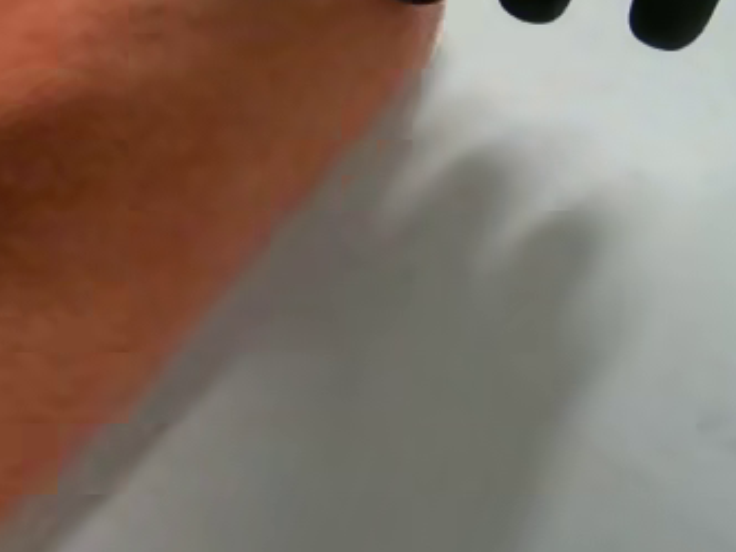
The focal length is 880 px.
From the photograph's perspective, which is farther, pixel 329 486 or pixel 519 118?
pixel 519 118

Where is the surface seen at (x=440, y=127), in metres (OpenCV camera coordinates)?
(0.018, -0.037, 0.225)

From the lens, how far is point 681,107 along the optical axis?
0.886 feet

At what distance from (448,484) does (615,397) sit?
4.4 centimetres

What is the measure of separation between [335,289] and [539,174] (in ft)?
0.250

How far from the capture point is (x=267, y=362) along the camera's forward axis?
0.152 metres

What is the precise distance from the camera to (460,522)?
0.140 m

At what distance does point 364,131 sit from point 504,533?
0.349ft

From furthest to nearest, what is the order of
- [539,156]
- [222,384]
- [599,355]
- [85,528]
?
[539,156], [599,355], [222,384], [85,528]

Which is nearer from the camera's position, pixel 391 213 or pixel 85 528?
pixel 85 528

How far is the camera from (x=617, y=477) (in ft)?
0.516

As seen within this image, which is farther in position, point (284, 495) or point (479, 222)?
point (479, 222)

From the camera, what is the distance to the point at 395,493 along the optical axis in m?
0.140

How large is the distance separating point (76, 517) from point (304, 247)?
0.247ft

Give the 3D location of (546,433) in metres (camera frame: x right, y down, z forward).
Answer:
(0.031, 0.028, 0.160)

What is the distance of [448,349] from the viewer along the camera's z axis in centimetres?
16.8

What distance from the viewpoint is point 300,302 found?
0.164m

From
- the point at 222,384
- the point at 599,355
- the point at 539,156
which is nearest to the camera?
the point at 222,384

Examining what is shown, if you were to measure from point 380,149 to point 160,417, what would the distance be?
0.097 m

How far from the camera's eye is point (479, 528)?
0.140 meters

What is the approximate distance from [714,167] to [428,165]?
0.288ft

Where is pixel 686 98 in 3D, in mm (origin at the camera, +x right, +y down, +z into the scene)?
(94, -53, 276)

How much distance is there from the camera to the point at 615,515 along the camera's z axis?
0.495ft
